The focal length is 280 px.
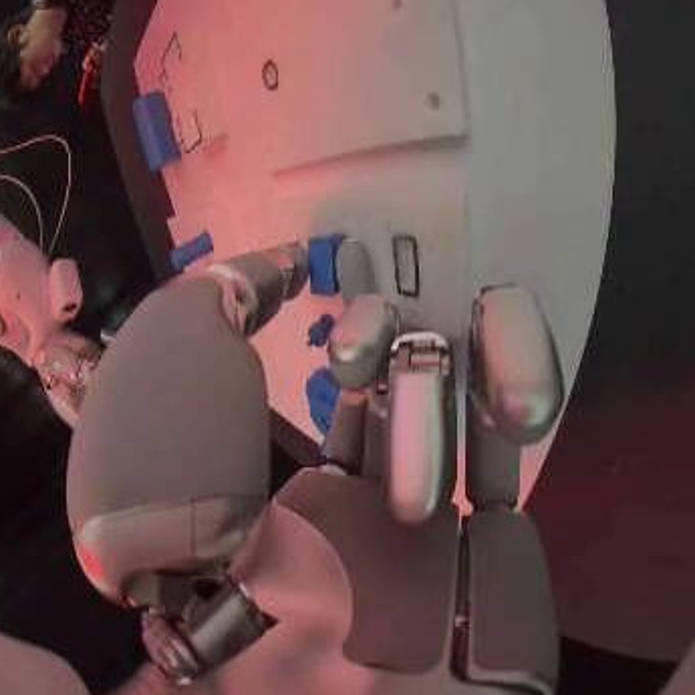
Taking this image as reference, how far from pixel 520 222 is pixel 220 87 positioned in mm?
177

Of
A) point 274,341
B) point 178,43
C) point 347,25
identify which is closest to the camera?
point 347,25

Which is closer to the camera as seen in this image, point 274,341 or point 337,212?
point 337,212

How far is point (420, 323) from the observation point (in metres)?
0.13

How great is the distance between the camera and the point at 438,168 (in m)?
0.09

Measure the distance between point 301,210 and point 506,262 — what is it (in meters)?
0.10

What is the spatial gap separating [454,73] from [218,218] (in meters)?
0.20

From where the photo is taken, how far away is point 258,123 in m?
0.13

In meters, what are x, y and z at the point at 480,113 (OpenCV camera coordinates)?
(0.047, -0.061, 0.073)

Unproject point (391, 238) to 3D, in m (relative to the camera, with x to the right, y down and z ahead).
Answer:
(0.020, -0.038, 0.116)

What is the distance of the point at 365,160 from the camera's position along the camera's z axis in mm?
106

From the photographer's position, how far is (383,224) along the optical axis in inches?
4.53

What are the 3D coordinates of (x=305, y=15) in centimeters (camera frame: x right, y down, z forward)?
(-1.4, -11.1, 8.0)

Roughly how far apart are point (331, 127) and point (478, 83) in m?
0.06

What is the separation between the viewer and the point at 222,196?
7.31 inches

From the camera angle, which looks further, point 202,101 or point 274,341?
point 274,341

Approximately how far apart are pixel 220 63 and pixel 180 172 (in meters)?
0.14

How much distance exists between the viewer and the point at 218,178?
0.586 feet

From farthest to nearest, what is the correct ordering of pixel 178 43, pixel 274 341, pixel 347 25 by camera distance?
pixel 274 341, pixel 178 43, pixel 347 25

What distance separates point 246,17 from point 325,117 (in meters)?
0.07

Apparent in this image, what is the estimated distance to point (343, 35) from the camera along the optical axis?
0.08 metres

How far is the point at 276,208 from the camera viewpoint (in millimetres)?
153

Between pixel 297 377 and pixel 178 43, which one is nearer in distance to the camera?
pixel 178 43
